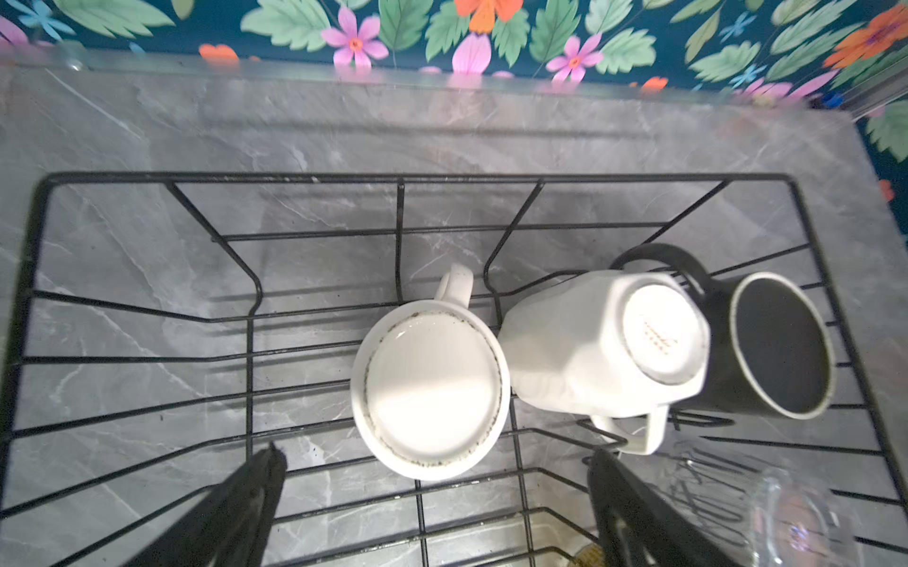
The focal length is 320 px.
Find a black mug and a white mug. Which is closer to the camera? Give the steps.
Black mug: at (771, 374), depth ≈ 17.8 cm
White mug: at (430, 382), depth ≈ 15.8 cm
Comparison: 15.8 < 17.8
Closer to the camera: white mug
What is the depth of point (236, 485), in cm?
7.7
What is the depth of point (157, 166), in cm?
26.2
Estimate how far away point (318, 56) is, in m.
0.322
